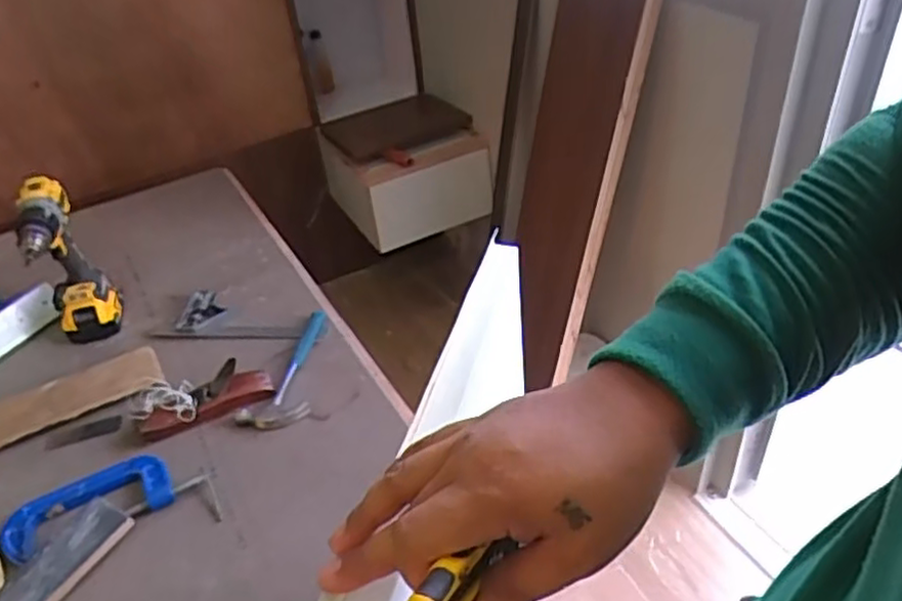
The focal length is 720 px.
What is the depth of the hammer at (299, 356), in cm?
108.5
